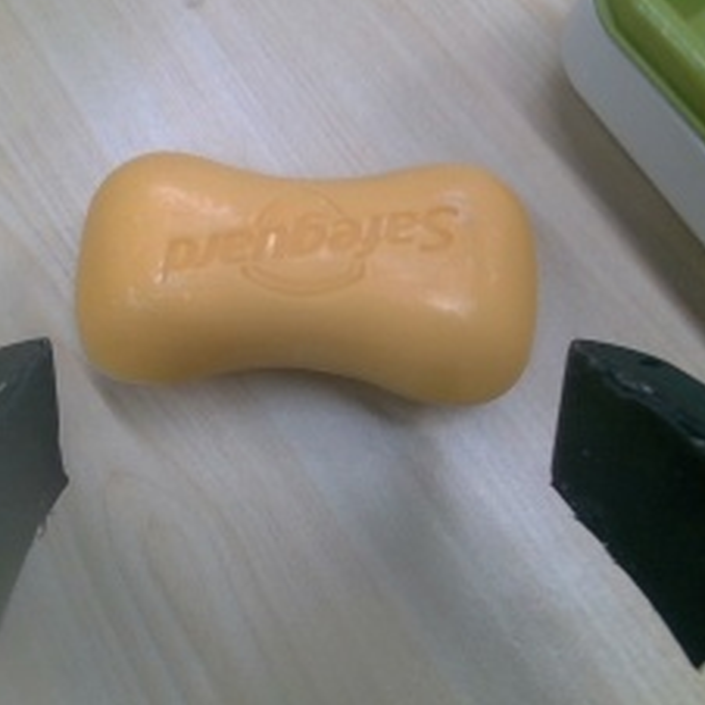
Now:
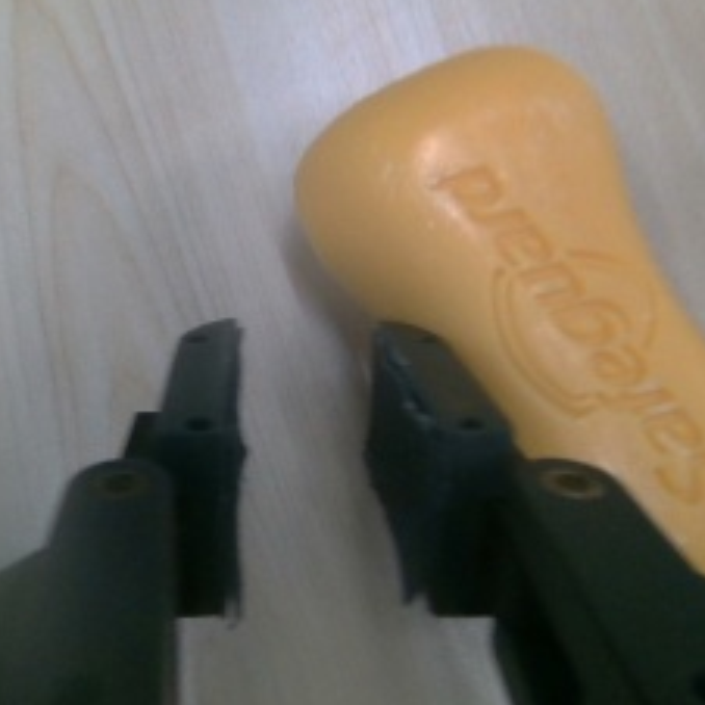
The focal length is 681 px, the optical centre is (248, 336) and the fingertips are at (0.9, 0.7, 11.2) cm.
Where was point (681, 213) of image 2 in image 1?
[417, 120]
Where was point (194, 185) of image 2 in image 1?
[61, 184]
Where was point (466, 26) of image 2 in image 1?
[235, 33]
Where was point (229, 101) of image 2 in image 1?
[74, 120]
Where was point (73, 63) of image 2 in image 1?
out of view
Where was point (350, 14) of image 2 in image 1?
[149, 42]
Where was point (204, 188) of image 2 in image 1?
[69, 184]
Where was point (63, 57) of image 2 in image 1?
out of view
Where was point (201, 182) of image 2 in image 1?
[65, 180]
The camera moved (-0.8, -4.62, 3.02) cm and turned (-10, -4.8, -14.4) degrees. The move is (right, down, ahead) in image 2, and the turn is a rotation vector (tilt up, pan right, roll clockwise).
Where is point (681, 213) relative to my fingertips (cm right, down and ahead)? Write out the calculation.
In image 1: (417, 120)
Lens distortion: small
With the camera's turn undone = (417, 120) rotated by (10, 4.8, 14.4) degrees = (563, 36)
Parallax in y = 36 - 213 = -177 px
Pixels from centre = 36 - 336 = -300 px
Depth = (focal length · move down - pixels from centre · move ahead) / parallax = (681 · (-4.62) - (-300) · 3.02) / (-177) = (-3146.22 - (-906)) / (-177) = -2240.22 / (-177) = 12.7 cm
Right of the camera = (x - centre x) · depth / focal length = (681 - 248) · 12.7 / 681 = 8.1 cm
Down from the camera = (y - centre y) · depth / focal length = (213 - 336) · 12.7 / 681 = -2.3 cm
Offset = (right, down, depth) - fingertips = (8.1, -2.3, 12.7) - (0.9, 0.7, 11.2) = (7.2, -3.0, 1.5) cm
Between the fingers? no
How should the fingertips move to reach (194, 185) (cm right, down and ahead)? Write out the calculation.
In image 1: (61, 184)
Lens distortion: small
With the camera's turn undone = (61, 184) rotated by (10, 4.8, 14.4) degrees = (172, 20)
Parallax in y = 20 - 185 = -165 px
Pixels from centre = 20 - 336 = -316 px
Depth = (focal length · move down - pixels from centre · move ahead) / parallax = (681 · (-4.62) - (-316) · 3.02) / (-165) = (-3146.22 - (-954.32)) / (-165) = -2191.9 / (-165) = 13.3 cm
Right of the camera = (x - centre x) · depth / focal length = (194 - 248) · 13.3 / 681 = -1.1 cm
Down from the camera = (y - centre y) · depth / focal length = (185 - 336) · 13.3 / 681 = -2.9 cm
Offset = (right, down, depth) - fingertips = (-1.1, -2.9, 13.3) - (0.9, 0.7, 11.2) = (-2.0, -3.6, 2.1) cm
Between the fingers? no
